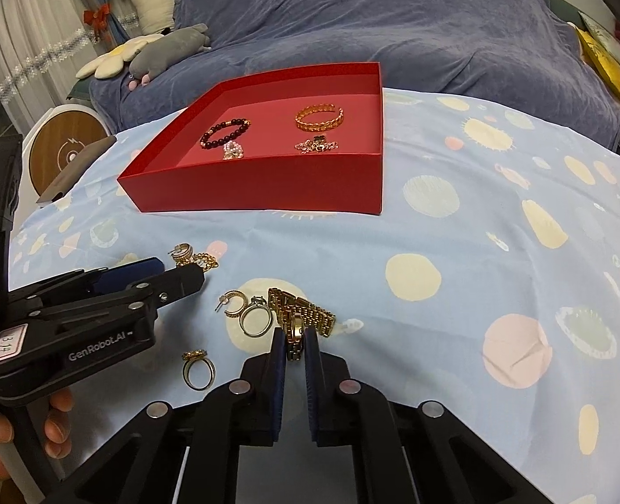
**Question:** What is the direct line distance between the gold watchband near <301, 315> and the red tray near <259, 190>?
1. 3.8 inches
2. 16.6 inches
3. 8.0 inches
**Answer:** 1

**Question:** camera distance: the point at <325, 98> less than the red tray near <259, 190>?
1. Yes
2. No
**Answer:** 2

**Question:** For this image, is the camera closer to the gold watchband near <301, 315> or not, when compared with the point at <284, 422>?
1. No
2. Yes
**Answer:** 1

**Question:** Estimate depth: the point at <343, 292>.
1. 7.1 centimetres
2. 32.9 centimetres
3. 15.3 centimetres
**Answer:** 3

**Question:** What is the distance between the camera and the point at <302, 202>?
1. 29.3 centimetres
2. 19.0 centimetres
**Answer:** 2

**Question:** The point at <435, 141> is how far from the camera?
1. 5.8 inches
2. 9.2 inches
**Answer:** 2

